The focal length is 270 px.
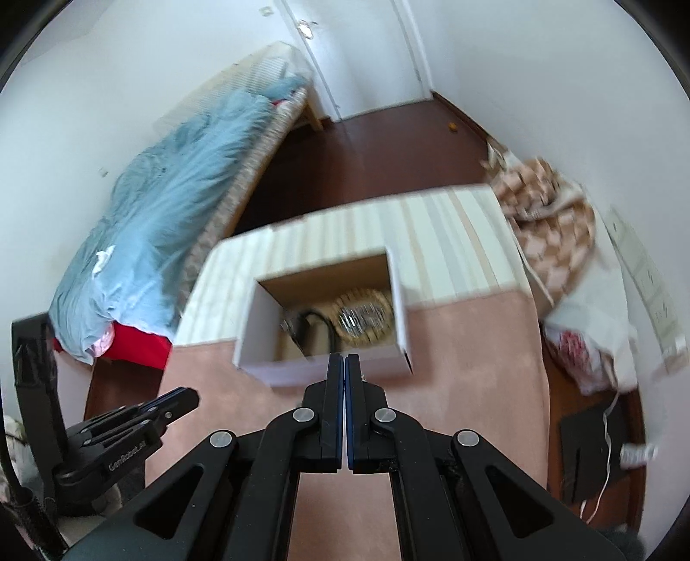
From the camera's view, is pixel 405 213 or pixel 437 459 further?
pixel 405 213

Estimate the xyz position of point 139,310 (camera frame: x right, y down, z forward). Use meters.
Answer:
(-0.431, 0.036, 0.443)

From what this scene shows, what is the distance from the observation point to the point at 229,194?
74.0 cm

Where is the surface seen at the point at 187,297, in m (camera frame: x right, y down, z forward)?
(-0.371, 0.009, 0.559)

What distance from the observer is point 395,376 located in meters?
0.27

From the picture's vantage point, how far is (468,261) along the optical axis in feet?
1.05

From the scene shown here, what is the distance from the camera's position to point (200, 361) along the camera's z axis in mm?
381

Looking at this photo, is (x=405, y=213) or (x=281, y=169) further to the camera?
(x=281, y=169)

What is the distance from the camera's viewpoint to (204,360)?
1.248ft

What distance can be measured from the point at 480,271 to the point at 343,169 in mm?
1346

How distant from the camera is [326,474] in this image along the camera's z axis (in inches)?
9.18

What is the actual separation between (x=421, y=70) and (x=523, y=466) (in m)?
2.52

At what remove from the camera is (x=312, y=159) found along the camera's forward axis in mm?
1682

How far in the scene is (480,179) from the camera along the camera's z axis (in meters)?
1.04

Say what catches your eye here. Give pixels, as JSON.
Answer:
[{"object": "box", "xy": [400, 302]}]

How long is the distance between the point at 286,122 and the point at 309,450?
5.058ft

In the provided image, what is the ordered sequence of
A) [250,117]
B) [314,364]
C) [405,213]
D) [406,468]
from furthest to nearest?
1. [250,117]
2. [405,213]
3. [314,364]
4. [406,468]

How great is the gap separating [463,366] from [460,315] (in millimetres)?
62
